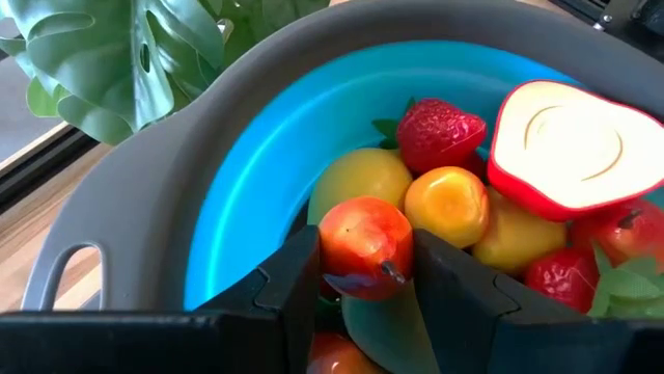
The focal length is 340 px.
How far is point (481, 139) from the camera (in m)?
0.127
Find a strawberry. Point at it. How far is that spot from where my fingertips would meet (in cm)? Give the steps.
Where the fingertips would meet: at (365, 247), depth ≈ 11.0 cm
Strawberry: at (441, 133), depth ≈ 12.9 cm
Ahead = object depth - fingertip depth = 12.9 - 11.0 = 1.9 cm
Right of the fingertips ≈ 3.1 cm
Down from the fingertips ≈ -4.0 cm
Straight-line distance = sqrt(ahead^2 + right^2 + down^2) = sqrt(1.9^2 + 3.1^2 + (-4.0)^2) = 5.4 cm
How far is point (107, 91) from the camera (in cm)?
14.5
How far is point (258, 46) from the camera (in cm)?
11.1
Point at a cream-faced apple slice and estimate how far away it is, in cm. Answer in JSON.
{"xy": [577, 157], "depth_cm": 11.3}
